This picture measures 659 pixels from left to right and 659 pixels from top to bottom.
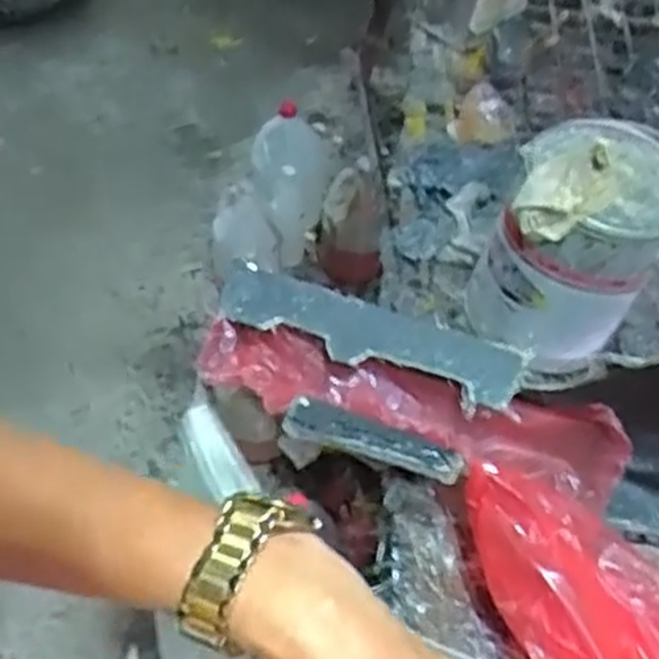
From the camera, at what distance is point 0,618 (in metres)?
1.368

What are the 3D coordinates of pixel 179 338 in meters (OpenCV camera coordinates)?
(-0.317, 0.018, 1.765)

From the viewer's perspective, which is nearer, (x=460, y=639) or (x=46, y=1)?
(x=460, y=639)

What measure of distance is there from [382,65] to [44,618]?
62.56 inches

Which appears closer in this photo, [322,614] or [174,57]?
[322,614]

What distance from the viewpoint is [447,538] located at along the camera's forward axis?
749 millimetres

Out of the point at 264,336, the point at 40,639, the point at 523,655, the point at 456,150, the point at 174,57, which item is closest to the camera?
the point at 523,655

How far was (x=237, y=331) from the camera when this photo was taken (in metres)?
0.807

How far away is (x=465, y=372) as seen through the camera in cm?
75.8

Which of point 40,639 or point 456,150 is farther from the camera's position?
point 40,639

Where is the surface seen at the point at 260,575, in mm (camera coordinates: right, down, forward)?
(-24, 87, 290)

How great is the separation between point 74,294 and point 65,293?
0.221ft

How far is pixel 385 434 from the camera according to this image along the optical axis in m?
0.718

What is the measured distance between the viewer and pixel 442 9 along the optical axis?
1.257m

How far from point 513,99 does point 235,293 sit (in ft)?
1.969

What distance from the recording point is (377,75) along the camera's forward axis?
225.4cm

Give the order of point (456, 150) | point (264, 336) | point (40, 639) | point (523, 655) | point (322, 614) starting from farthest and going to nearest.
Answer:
point (40, 639), point (456, 150), point (264, 336), point (523, 655), point (322, 614)

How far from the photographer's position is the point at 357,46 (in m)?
2.236

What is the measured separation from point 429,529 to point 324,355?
0.611 feet

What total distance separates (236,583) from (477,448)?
19.87 inches

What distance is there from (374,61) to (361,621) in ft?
6.902

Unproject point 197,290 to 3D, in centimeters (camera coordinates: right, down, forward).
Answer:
(-29.0, -8.5, 183.0)

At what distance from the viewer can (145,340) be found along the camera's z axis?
179.1cm
